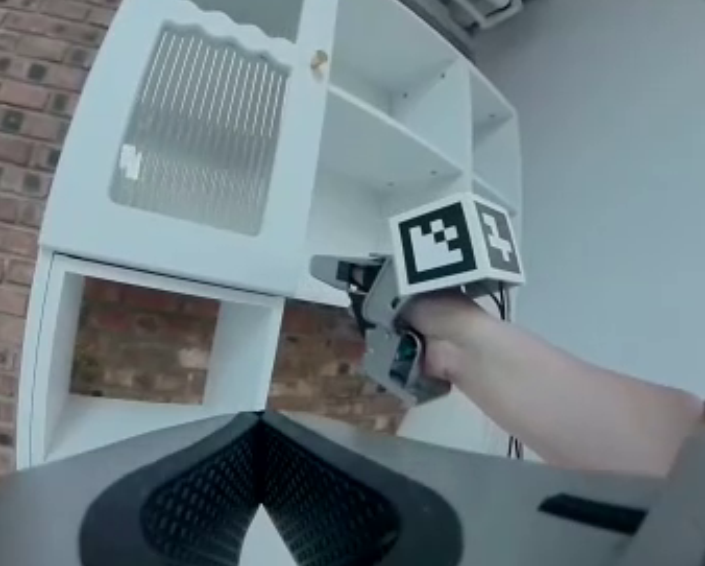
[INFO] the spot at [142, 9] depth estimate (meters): 0.24
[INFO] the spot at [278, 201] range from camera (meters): 0.37
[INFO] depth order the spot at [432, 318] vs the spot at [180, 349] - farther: spot at [180, 349]
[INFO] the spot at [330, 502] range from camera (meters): 0.08
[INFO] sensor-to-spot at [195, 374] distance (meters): 0.61
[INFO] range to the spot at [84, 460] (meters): 0.06
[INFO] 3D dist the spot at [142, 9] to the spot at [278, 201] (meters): 0.30
